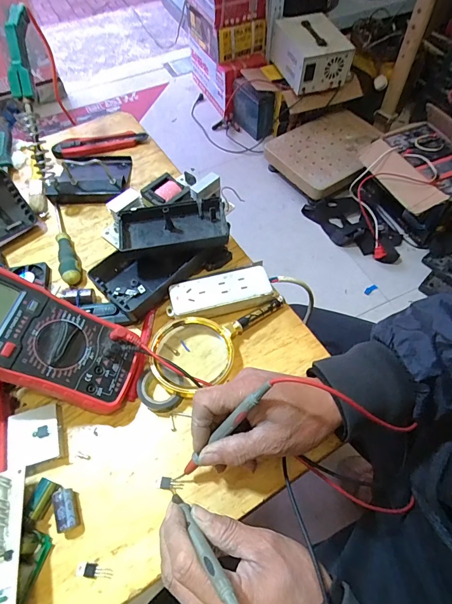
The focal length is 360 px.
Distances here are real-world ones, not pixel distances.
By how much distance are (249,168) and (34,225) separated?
3.307 ft

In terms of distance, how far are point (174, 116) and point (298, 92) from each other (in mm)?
518

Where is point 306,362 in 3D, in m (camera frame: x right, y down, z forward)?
(0.090, 0.068, 0.404)

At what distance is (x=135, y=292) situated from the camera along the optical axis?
43.1 cm

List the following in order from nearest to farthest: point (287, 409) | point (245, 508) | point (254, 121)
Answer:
point (287, 409) → point (245, 508) → point (254, 121)

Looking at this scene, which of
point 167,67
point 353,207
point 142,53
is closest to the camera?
point 353,207

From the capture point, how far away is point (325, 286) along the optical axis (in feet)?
3.635

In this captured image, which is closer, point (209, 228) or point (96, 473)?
point (96, 473)

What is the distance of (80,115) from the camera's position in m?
1.532

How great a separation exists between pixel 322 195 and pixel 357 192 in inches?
4.51

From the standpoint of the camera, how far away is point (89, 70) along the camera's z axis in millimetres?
2122

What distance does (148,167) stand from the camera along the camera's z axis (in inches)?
22.67

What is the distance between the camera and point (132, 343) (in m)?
0.361

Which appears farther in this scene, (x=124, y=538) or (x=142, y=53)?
(x=142, y=53)

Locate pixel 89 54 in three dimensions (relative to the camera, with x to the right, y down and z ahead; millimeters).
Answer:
(-824, -1492, 2180)

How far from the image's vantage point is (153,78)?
163.0 cm

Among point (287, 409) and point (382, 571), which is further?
point (382, 571)

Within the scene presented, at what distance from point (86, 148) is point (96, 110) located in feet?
3.768

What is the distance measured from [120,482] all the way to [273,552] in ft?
0.519

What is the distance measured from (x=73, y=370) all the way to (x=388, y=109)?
1.591m

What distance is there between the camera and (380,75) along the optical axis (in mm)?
1277

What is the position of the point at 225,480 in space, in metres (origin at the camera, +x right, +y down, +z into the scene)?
(-0.001, 0.171, 0.344)

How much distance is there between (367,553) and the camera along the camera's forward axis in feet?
1.305
